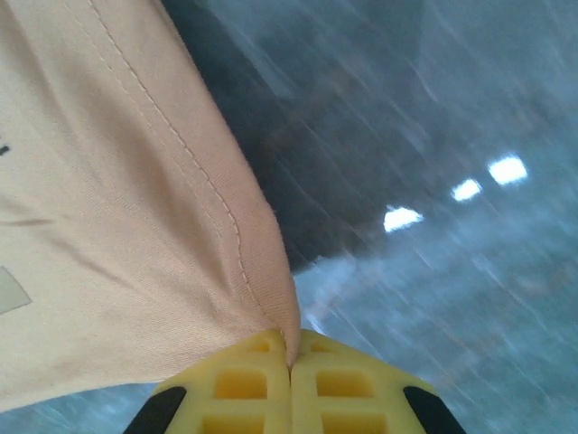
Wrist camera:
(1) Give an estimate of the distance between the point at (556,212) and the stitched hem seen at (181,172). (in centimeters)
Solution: Estimated: 10.4 centimeters.
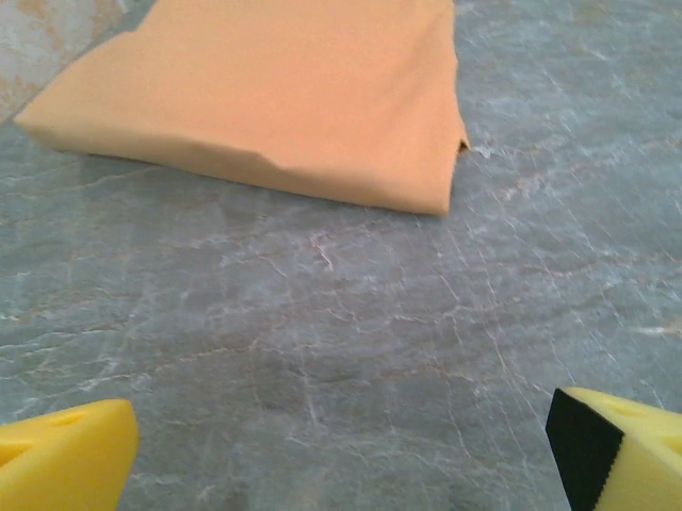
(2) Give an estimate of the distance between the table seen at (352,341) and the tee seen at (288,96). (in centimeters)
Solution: Estimated: 13.2 centimeters.
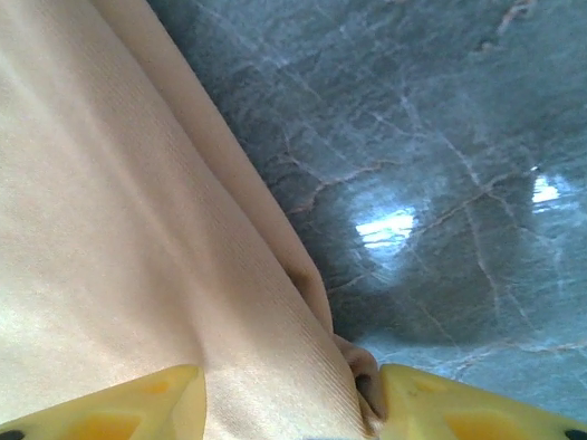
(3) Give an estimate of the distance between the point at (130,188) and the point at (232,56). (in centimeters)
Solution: Estimated: 3.2 centimeters.
